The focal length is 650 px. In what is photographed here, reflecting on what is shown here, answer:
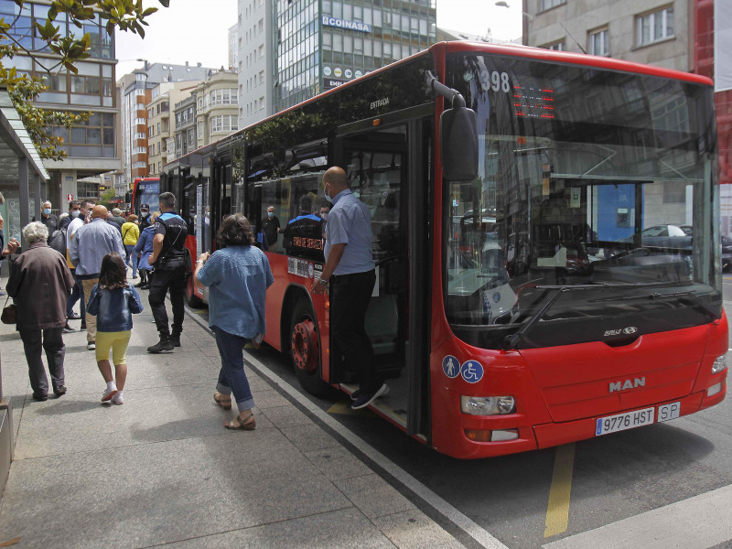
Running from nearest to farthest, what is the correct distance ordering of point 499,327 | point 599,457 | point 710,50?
point 499,327, point 599,457, point 710,50

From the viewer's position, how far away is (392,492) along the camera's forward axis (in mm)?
4177

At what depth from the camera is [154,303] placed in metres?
8.20

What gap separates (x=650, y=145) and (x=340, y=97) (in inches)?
100

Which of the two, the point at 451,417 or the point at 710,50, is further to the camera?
the point at 710,50

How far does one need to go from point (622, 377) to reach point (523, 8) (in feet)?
117

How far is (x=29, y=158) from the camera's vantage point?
11.2 m

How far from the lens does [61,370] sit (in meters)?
6.27

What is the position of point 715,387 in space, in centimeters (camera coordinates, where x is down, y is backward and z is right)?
(82, -470, 253)

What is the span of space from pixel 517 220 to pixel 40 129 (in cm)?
1443

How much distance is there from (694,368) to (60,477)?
4.39 m

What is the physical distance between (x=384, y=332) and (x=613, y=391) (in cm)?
204

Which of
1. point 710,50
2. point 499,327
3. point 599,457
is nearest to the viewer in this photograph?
point 499,327

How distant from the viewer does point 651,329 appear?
4.30 meters

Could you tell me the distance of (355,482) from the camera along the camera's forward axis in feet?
14.2

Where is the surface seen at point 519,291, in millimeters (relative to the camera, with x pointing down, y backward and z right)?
(104, -3972, 937)

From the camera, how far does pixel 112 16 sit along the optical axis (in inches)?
181

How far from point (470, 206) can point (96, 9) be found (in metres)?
3.15

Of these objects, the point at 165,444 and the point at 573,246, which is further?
the point at 165,444

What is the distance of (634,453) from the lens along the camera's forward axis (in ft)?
15.9

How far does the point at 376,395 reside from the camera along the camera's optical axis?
513 cm

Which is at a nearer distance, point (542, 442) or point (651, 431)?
point (542, 442)

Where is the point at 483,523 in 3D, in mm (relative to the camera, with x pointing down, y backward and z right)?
(1454, -3785, 685)
